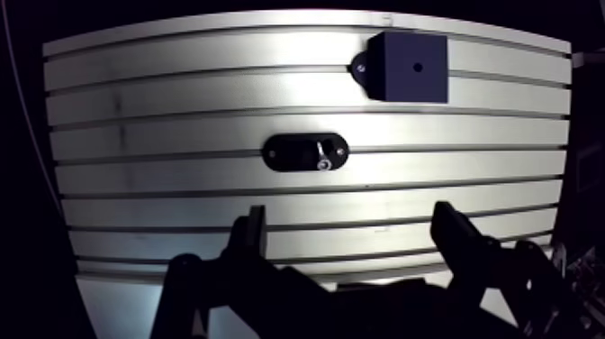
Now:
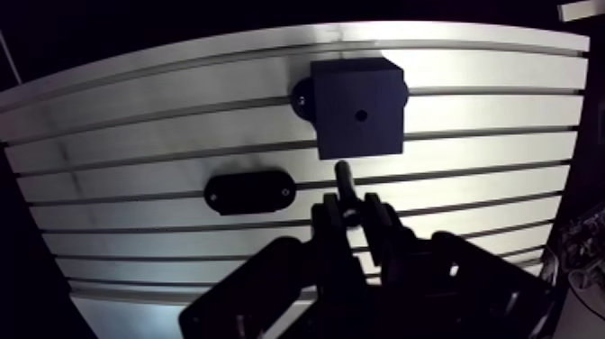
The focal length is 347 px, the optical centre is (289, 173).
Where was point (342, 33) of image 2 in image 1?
[393, 21]
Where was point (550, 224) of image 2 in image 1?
[555, 209]
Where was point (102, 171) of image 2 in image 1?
[155, 125]
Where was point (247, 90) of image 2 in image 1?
[314, 56]
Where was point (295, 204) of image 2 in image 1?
[347, 167]
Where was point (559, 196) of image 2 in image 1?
[560, 181]
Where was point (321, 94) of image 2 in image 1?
[390, 46]
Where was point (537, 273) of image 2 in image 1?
[549, 257]
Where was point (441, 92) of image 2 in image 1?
[465, 76]
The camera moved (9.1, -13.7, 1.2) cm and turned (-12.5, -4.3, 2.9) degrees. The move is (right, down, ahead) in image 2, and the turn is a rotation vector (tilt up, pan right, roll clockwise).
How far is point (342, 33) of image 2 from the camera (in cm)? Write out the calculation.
Same point in image 1: (393, 21)
Lens distortion: too large to triangulate
Depth by eye ≈ 31.0 cm
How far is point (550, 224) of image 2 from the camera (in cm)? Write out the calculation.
Same point in image 1: (555, 209)
Lens distortion: too large to triangulate
Depth by eye ≈ 41.1 cm
